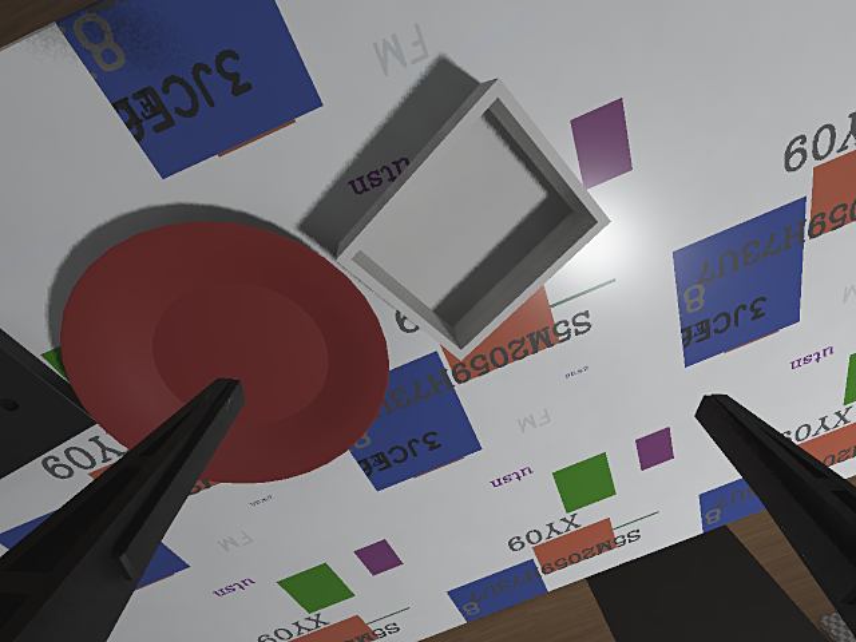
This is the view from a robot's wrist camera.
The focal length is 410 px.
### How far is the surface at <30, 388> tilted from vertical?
90°

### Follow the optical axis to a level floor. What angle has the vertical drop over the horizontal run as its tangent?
63°

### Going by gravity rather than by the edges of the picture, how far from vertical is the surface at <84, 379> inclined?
65°

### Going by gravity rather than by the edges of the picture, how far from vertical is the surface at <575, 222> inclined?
0°

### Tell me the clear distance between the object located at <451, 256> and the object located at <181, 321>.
0.9cm

